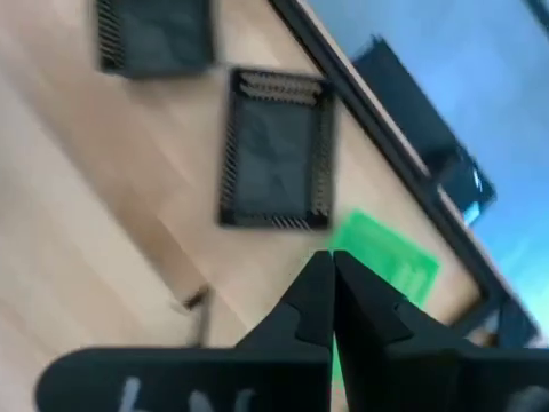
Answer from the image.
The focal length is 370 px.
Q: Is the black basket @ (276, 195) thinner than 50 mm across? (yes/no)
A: no
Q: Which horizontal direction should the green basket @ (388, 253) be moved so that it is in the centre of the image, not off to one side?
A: left
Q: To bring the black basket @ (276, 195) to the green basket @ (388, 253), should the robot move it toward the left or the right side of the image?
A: right
